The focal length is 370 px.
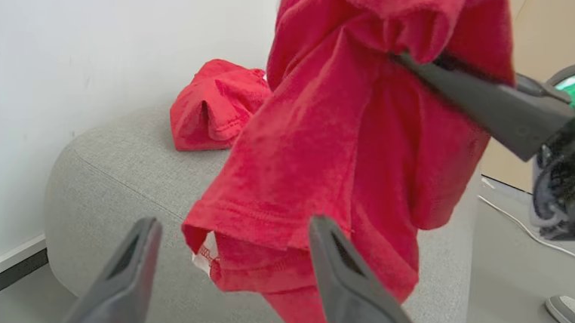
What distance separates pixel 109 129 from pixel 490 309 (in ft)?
3.174

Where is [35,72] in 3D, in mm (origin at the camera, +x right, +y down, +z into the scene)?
(-378, -137, 514)

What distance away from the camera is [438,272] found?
436 mm

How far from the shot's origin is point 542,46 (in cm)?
130.6

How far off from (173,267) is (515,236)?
1270 mm

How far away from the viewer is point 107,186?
43.1 cm

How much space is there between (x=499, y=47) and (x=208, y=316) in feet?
1.139

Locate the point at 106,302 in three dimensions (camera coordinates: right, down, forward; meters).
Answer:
(-0.037, 0.029, 0.068)

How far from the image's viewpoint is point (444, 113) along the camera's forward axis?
187 millimetres

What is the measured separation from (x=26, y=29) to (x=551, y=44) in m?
1.440

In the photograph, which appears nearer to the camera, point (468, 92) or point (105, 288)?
point (105, 288)

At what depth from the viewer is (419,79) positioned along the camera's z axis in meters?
0.185

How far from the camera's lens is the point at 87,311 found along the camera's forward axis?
6.6cm

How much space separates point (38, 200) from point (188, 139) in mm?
362

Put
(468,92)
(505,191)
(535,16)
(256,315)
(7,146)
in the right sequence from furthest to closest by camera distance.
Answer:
(505,191)
(535,16)
(7,146)
(256,315)
(468,92)

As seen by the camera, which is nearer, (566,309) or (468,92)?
(468,92)

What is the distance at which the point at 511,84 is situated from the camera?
0.187 meters

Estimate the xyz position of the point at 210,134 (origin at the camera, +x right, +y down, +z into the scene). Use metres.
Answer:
(-0.094, -0.033, 0.453)

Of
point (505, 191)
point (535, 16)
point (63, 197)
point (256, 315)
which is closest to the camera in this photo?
point (256, 315)

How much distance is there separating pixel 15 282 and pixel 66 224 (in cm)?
29.1

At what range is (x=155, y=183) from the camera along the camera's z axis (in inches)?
16.95

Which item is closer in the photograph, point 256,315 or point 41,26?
point 256,315

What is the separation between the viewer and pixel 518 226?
53.87 inches
